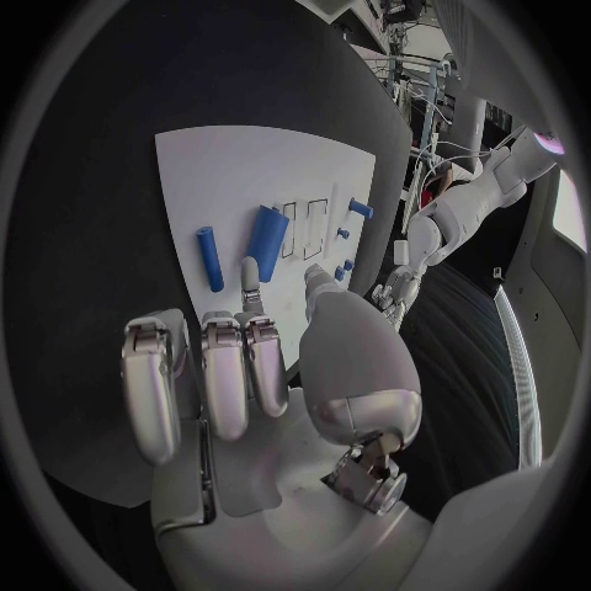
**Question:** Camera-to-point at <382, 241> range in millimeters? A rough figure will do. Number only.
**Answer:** 627

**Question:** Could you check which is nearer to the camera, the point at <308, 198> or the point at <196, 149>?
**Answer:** point at <196, 149>

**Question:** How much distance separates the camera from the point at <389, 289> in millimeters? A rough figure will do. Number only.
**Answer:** 394

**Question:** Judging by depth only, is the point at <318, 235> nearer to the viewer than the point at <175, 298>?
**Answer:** nope

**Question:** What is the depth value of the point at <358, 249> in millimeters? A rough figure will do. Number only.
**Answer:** 443

